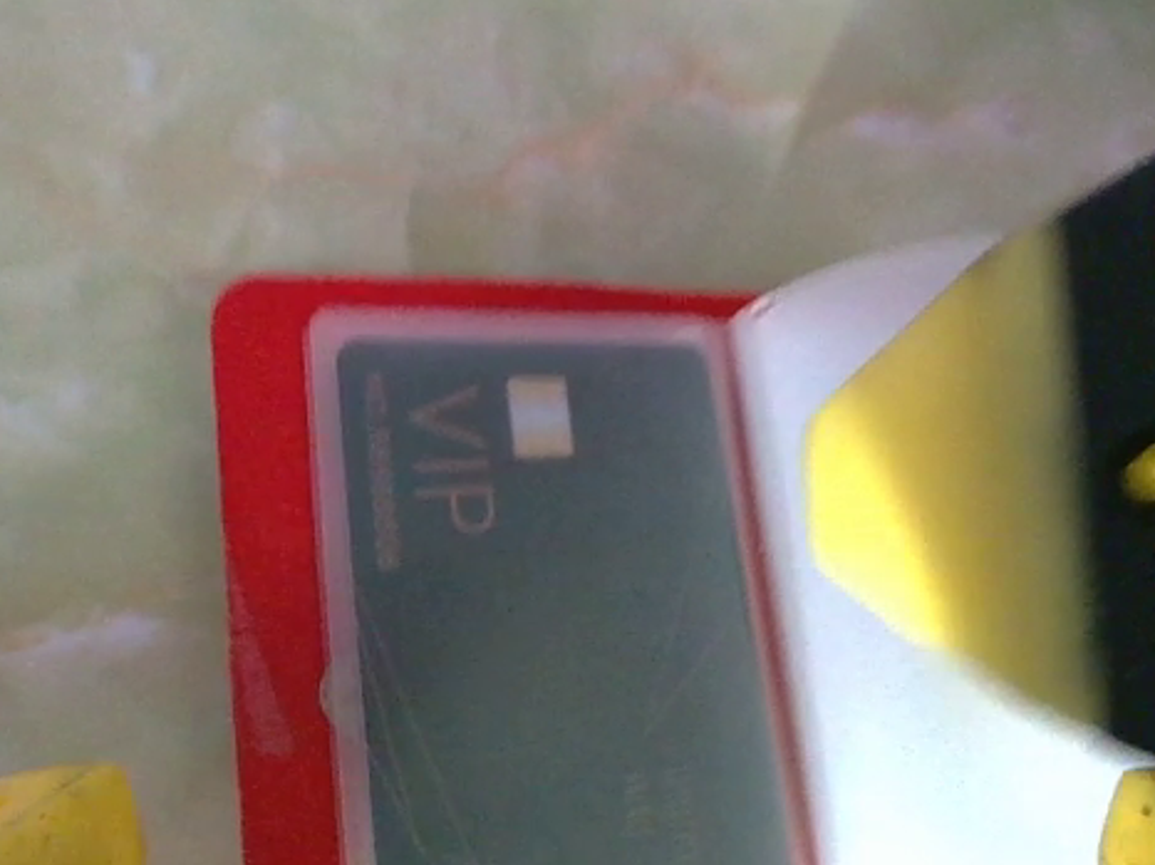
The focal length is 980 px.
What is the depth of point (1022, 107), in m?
0.189
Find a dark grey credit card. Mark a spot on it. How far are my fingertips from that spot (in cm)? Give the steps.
Where the fingertips would meet: at (618, 757), depth ≈ 9.5 cm
Dark grey credit card: at (583, 814), depth ≈ 12.1 cm
Forward = object depth - fingertip depth = 12.1 - 9.5 = 2.6 cm
Right of the fingertips ≈ -0.4 cm
Down from the fingertips ≈ 1.5 cm
Total distance = sqrt(forward^2 + right^2 + down^2) = sqrt(2.6^2 + (-0.4)^2 + 1.5^2) = 3.0 cm
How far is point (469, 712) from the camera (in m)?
0.120
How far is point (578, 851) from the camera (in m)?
0.120
